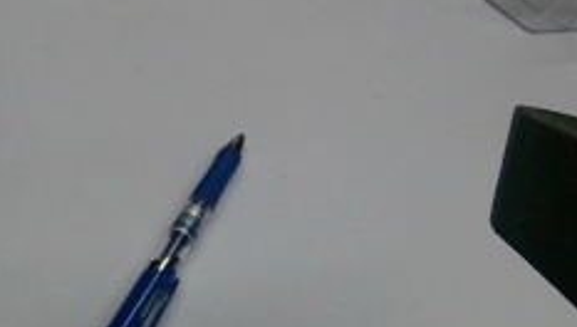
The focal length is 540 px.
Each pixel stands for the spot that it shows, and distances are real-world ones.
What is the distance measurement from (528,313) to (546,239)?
0.179 metres

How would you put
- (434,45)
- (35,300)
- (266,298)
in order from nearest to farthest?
(35,300)
(266,298)
(434,45)

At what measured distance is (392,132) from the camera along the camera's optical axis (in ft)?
1.055

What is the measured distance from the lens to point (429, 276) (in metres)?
0.252

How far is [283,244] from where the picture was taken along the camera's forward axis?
24.0 centimetres

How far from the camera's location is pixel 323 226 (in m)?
0.254

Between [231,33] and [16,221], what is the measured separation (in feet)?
0.646

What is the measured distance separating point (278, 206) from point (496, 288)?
0.331 feet

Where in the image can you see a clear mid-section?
(169, 273)

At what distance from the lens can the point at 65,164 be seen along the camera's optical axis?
233mm

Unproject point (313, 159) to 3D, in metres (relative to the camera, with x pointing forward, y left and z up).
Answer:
(0.284, -0.012, 0.002)

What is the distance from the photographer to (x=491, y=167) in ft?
1.060

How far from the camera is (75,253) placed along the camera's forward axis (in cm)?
20.4

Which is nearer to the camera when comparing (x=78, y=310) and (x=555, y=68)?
(x=78, y=310)

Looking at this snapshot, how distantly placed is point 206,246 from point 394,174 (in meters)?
0.116

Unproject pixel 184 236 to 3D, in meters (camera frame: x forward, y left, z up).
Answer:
(0.215, 0.042, -0.029)

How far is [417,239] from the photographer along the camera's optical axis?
10.48 inches

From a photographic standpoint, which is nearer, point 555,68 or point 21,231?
point 21,231
